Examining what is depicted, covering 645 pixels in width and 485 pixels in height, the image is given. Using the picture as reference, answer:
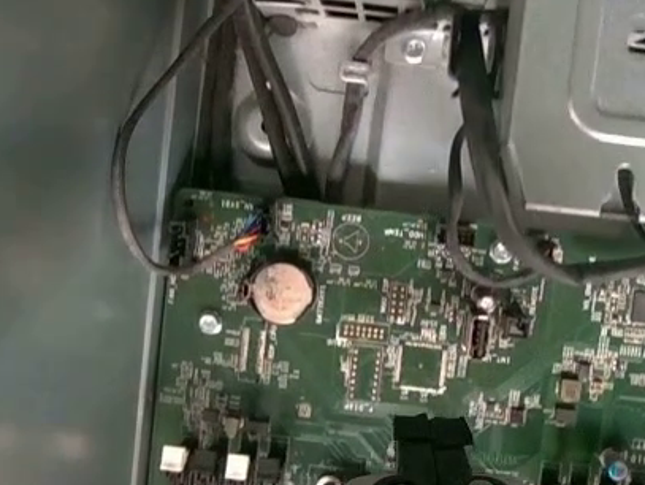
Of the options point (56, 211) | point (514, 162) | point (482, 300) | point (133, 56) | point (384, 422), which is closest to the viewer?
point (514, 162)

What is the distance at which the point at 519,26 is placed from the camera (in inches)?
4.86

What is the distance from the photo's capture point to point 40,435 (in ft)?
0.525

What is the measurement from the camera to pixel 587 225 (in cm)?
20.7

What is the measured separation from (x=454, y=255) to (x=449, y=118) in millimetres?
51

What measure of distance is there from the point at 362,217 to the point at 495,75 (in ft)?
0.275

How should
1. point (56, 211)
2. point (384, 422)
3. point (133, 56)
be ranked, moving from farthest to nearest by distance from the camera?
point (384, 422) > point (133, 56) > point (56, 211)

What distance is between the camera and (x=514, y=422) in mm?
213

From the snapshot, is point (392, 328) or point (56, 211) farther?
point (392, 328)

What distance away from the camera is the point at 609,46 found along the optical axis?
0.119 meters

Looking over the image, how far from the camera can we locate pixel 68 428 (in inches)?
6.86

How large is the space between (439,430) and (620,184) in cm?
6.8

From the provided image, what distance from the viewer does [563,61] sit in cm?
12.0

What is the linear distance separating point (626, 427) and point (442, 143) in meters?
0.118

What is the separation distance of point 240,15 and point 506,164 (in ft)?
0.395

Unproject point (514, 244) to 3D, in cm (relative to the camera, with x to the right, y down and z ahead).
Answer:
(4.7, 0.1, 15.1)

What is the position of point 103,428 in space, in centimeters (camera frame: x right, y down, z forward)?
(-6.4, 5.5, 19.7)

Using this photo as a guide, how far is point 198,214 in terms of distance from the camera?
0.219m

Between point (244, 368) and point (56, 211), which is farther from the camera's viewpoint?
point (244, 368)

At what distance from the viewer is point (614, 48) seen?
0.119m

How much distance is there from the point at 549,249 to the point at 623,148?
88 mm

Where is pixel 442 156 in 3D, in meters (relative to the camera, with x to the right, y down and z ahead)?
(0.043, -0.031, 0.221)

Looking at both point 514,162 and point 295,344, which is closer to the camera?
point 514,162
